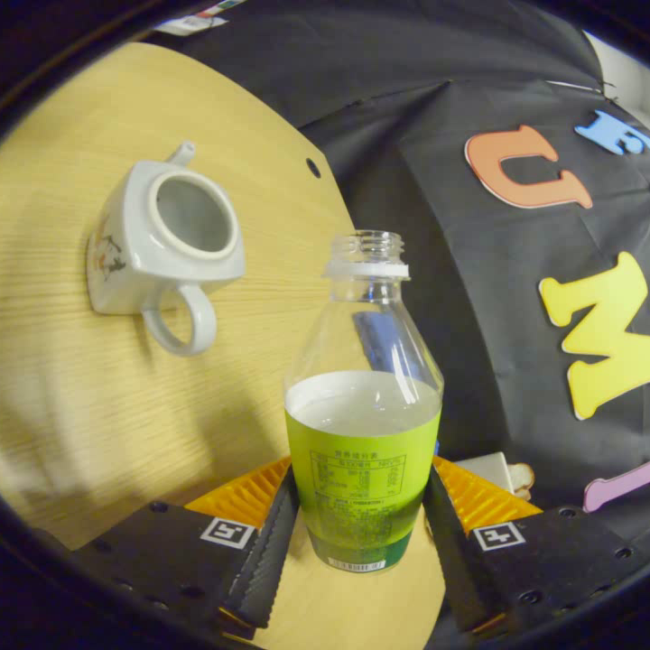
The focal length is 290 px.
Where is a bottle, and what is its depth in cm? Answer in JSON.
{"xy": [361, 382], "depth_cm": 9.2}
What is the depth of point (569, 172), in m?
0.514
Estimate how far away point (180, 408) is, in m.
0.129
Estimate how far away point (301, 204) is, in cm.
40.8
